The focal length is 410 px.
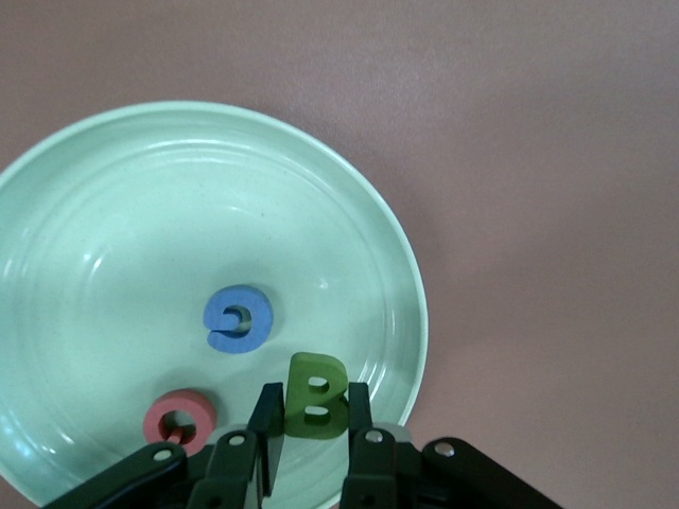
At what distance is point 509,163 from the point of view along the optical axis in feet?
0.66

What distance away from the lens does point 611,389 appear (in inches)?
8.94

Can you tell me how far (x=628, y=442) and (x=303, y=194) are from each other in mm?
232

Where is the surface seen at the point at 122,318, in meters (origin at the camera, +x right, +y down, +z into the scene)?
(-0.101, 0.029, 0.188)

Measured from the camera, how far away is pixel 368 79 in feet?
0.61

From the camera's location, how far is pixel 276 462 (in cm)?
13.8

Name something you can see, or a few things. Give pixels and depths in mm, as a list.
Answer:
- mint plate [127,191]: 178 mm

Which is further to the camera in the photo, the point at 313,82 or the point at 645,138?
the point at 645,138

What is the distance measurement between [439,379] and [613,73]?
17.4 cm

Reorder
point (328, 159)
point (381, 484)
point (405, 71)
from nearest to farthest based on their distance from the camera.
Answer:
point (381, 484), point (328, 159), point (405, 71)

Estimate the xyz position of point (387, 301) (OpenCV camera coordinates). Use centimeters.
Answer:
(2.2, 2.1, 19.3)

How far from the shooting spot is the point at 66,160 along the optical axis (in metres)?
0.16

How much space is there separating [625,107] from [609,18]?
4.2 centimetres

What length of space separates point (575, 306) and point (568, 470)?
0.10 meters

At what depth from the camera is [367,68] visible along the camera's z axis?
0.609 feet

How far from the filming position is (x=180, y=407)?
19.2 centimetres

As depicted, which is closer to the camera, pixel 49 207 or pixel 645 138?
pixel 49 207

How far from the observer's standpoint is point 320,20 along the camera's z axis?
18.0cm
